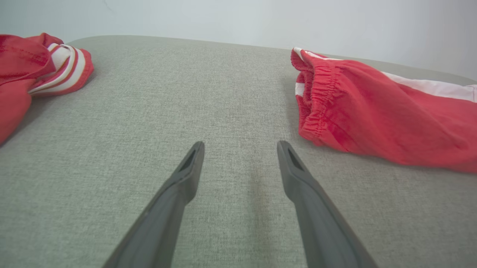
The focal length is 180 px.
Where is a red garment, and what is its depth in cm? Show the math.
Location: (370, 116)
Edges: (374, 155), (391, 80)
Apparent size = sqrt((391 - 374)^2 + (155 - 80)^2) = 77 px
Real size: about 6.8 cm
Depth = focal length * real size / apparent size = 180 * 6.8 / 77 = 15.9 cm
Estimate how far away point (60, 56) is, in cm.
19.6
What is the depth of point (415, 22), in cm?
50.9
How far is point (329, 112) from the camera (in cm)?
15.7
